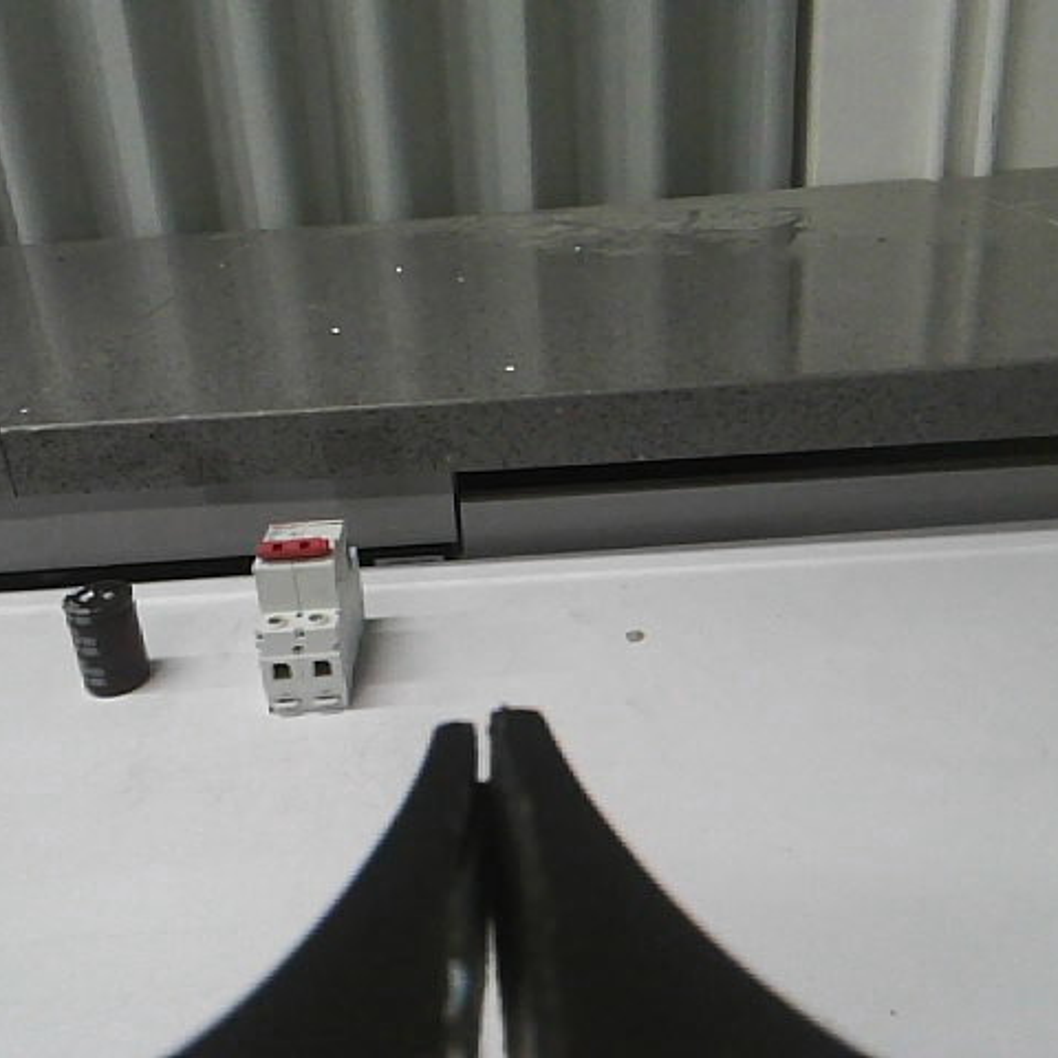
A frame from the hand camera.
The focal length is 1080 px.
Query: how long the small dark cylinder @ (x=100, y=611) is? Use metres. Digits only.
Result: 0.050
